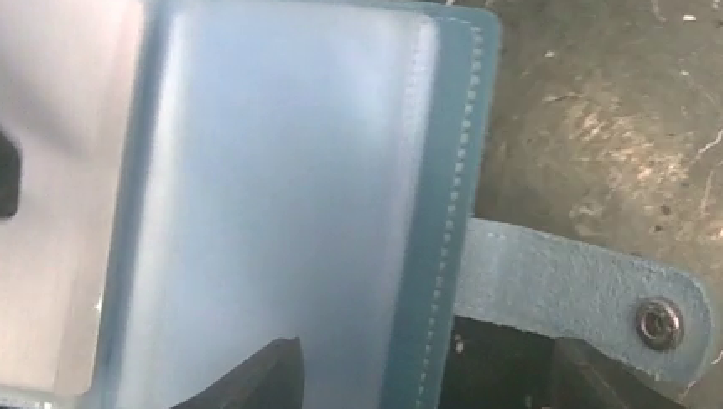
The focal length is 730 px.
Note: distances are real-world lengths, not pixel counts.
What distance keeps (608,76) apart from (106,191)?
10.9 centimetres

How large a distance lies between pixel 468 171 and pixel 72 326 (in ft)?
0.296

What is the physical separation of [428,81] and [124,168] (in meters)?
0.066

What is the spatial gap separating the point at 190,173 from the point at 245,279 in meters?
0.025

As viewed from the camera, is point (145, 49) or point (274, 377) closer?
point (274, 377)

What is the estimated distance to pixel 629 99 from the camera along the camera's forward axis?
0.151 m

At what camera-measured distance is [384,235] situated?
153 mm

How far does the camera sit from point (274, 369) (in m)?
0.124

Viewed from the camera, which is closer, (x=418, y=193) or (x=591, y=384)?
(x=591, y=384)

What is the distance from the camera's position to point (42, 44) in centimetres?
16.0

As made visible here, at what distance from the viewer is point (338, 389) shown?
0.155 m

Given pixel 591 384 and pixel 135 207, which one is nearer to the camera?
pixel 591 384

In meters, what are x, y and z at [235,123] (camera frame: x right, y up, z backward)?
(-0.026, 0.017, -0.158)

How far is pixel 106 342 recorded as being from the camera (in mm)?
161

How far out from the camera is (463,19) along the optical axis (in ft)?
0.492

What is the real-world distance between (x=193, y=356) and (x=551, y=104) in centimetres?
9.5

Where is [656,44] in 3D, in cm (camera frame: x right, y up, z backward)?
(6.2, 3.4, -15.0)

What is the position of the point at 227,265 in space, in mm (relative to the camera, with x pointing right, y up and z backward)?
(-28, -13, -159)

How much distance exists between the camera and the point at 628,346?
0.150 metres

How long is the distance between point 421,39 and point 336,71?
0.061 feet

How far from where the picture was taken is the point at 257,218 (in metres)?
0.157
